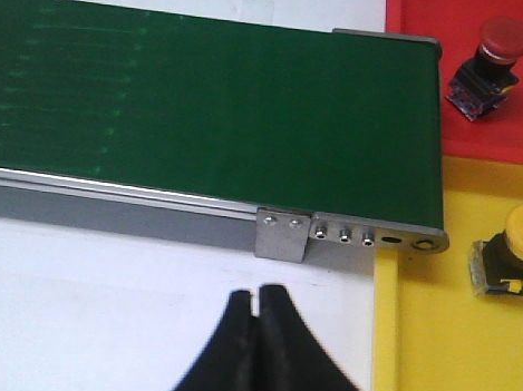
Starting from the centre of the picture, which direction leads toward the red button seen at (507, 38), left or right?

right

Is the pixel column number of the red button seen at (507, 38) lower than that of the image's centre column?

no

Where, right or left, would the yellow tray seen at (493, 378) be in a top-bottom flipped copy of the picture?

right

